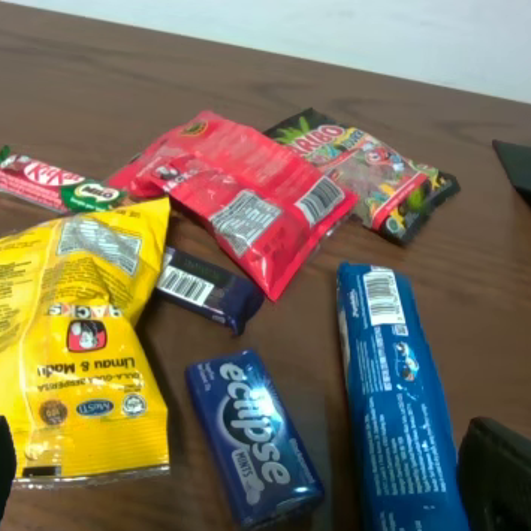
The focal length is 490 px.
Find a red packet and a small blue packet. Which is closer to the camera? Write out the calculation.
Red packet: at (266, 202), depth ≈ 31.3 cm
Small blue packet: at (406, 458), depth ≈ 20.2 cm
Depths: 20.2 < 31.3
Answer: small blue packet
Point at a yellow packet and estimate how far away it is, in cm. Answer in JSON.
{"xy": [44, 365], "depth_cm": 20.3}
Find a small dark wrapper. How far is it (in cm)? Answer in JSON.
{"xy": [196, 284], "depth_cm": 28.0}
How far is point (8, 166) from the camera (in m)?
0.335
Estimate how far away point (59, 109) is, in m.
0.420
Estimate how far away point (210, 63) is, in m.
0.526
